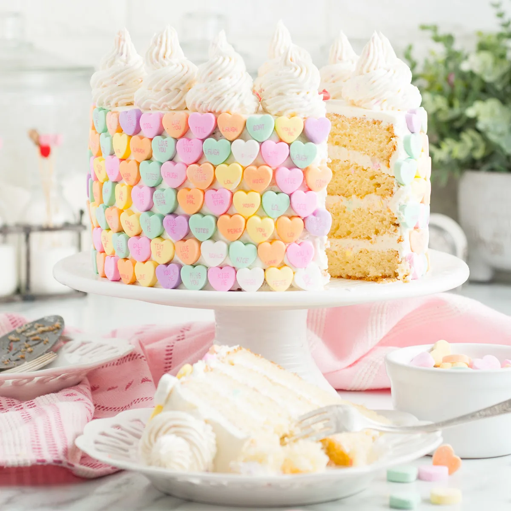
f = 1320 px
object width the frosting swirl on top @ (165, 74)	0.031 meters
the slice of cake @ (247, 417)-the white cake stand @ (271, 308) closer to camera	the slice of cake
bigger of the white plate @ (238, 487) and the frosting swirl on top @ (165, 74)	the white plate
